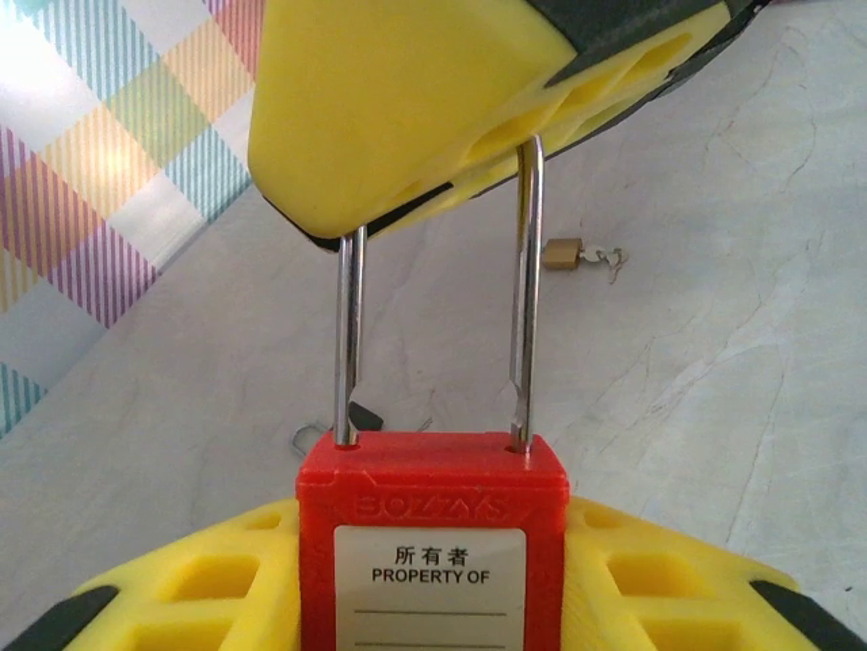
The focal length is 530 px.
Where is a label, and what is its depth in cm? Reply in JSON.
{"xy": [416, 589], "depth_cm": 7.4}
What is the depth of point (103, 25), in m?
0.55
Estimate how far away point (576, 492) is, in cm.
28.0
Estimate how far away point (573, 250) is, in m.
0.38
